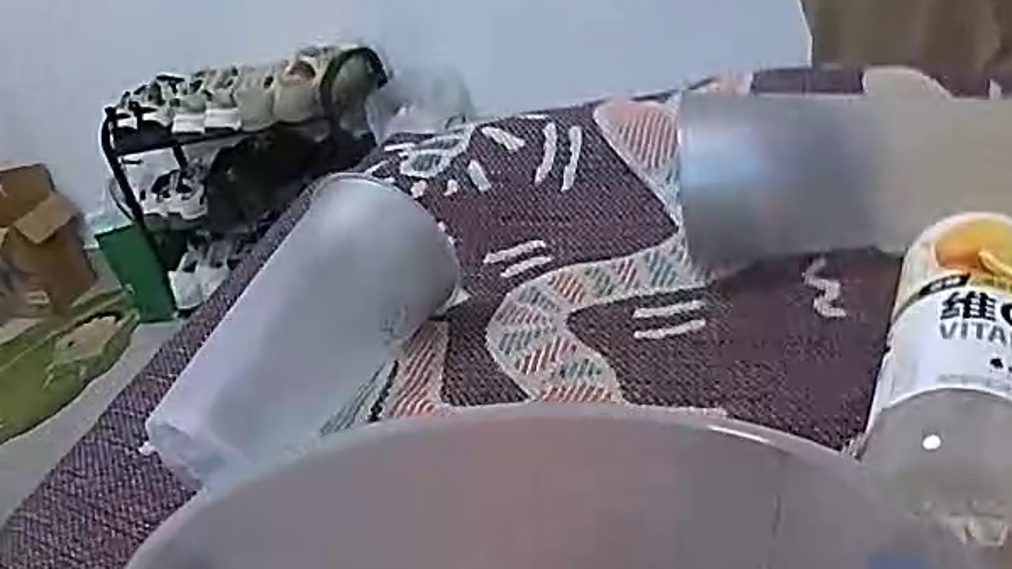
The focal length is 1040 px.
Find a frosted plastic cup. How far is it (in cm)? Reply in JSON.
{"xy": [359, 271], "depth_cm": 47.3}
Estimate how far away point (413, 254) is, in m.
0.484
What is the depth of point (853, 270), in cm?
46.9
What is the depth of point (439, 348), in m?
0.508
